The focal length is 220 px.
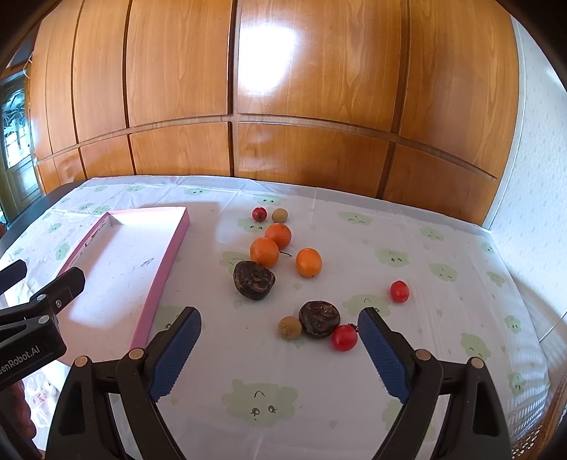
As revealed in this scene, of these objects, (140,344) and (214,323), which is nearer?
(140,344)

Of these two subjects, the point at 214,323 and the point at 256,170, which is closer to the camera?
the point at 214,323

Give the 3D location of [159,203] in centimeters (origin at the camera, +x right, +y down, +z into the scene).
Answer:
(-26.0, -9.4, 41.7)

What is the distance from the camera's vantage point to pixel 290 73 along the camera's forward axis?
14.32 inches

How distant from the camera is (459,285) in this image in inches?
10.95

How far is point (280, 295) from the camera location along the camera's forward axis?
261 mm

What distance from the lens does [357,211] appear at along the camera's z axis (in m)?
0.431

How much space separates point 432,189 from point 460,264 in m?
0.230

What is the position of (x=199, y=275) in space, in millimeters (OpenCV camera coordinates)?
(-106, 38, 277)

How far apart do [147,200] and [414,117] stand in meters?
0.642

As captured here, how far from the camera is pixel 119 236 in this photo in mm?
318

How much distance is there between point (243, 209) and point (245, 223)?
48 mm

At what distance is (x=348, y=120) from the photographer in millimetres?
409

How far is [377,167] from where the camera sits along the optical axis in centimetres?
46.0

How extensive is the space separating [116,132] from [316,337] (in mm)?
821

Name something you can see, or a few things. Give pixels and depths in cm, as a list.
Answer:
- wood-panelled wall (283,106): 41.9 cm

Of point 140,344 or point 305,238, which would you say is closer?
point 140,344

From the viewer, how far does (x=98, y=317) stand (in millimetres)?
193
